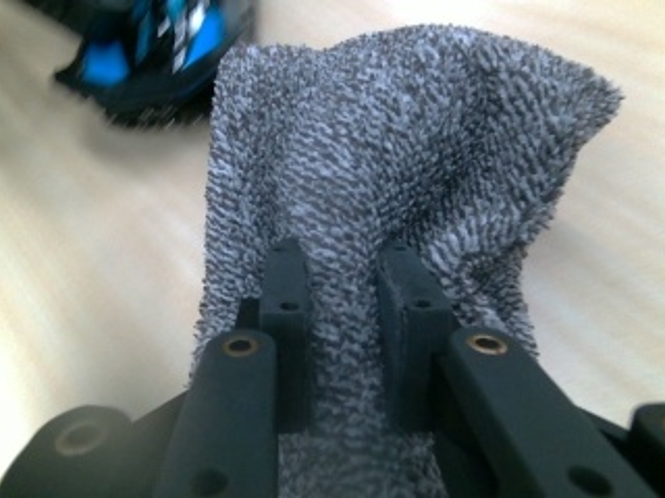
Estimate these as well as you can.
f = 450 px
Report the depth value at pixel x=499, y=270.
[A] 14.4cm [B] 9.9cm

[B] 9.9cm

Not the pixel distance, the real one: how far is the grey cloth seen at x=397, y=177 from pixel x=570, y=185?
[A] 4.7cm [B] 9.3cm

[B] 9.3cm

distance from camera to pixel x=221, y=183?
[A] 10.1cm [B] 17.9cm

[A] 10.1cm

